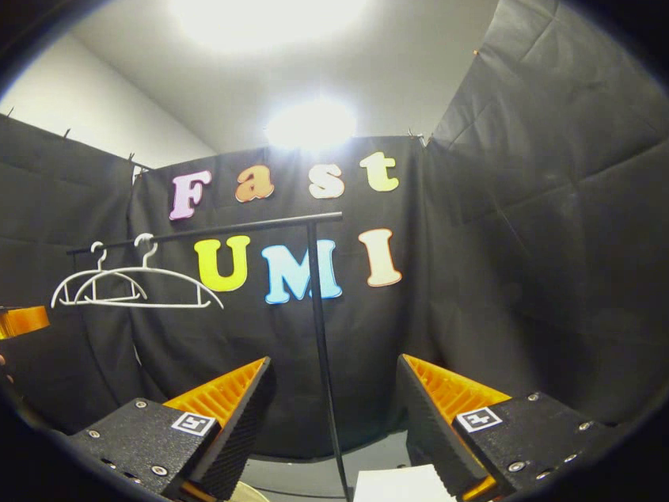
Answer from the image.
> distance from camera to point (397, 307)?
a. 2.43 m b. 1.21 m
b
> Which one's further back, point (371, 106) or point (520, 107)?
a. point (371, 106) b. point (520, 107)
a
> Let me know the depth of point (323, 127).
a. 6.86 m b. 3.53 m
b
> Is point (238, 262) in excess of 0.7 m from the lens?
a. Yes b. No
a
